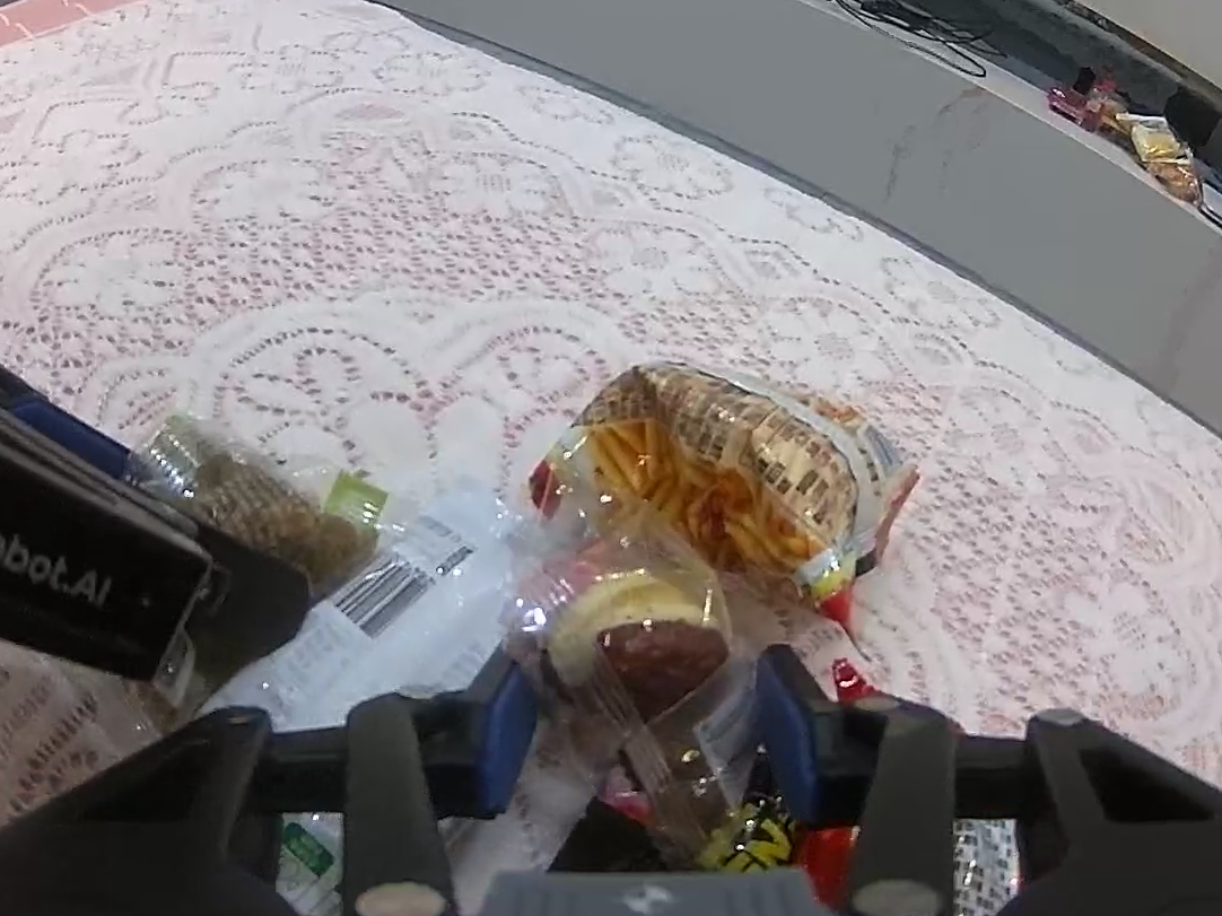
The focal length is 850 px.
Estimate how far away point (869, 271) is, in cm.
34.7
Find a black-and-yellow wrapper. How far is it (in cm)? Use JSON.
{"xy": [756, 842], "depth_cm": 12.4}
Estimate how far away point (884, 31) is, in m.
1.212
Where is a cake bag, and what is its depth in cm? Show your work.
Position in the image: (636, 643)
Endpoints: (558, 723), (718, 578)
Size in pixels = √((718 − 558)² + (723 − 578)²) = 216 px
Actual size ≈ 3.6 cm
Distance from the camera = focal length × actual size / size in pixels = 850 × 3.6 / 216 = 14.2 cm
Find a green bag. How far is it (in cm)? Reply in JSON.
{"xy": [256, 496], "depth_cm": 15.4}
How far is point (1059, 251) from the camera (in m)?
1.230
